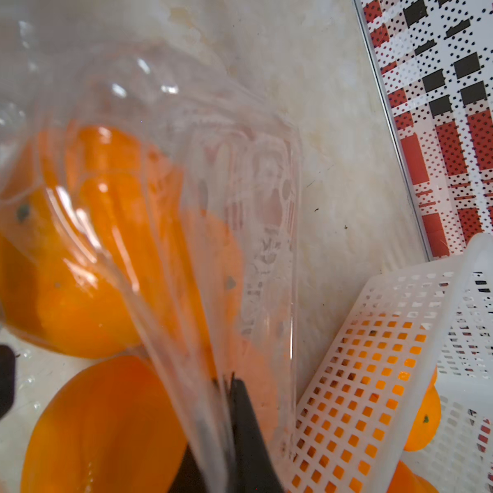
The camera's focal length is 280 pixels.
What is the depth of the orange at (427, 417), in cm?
26.2
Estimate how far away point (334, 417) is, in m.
0.216
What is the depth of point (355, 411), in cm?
20.5
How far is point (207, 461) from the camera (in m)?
0.061
